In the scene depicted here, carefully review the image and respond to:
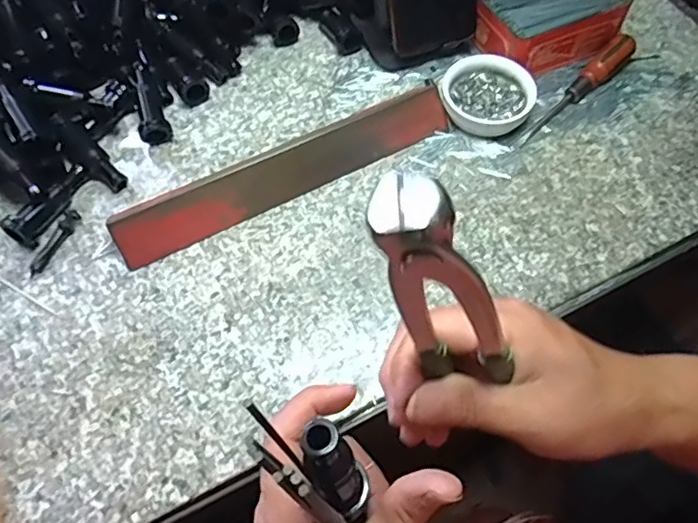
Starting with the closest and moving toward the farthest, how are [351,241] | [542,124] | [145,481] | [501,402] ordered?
[501,402], [145,481], [351,241], [542,124]

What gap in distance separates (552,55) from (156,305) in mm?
372

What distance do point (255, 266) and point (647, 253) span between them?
27.7 cm

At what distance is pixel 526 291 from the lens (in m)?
0.392

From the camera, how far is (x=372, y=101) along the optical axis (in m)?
0.482

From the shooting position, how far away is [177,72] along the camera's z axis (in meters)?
0.475

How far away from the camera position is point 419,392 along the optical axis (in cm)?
25.7

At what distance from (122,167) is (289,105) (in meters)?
0.138

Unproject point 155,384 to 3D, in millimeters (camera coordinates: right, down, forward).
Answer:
(-116, 74, 368)

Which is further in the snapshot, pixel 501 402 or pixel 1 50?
pixel 1 50

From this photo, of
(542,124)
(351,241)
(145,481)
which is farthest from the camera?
(542,124)

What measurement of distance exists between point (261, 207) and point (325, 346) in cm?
11.7

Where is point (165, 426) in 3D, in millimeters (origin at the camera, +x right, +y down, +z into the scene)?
(-106, 96, 356)

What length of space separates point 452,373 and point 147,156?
310mm

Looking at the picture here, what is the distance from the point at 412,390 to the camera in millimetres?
259

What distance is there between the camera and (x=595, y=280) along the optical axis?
0.396m

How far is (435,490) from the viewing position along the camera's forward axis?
23.2cm

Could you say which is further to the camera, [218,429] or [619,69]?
[619,69]

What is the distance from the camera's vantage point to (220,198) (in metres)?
0.418

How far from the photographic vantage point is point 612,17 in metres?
0.467

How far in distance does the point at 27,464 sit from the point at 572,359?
0.998ft

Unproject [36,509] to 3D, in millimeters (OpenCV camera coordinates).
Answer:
(-169, 134, 337)

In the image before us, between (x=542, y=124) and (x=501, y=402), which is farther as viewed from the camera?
(x=542, y=124)
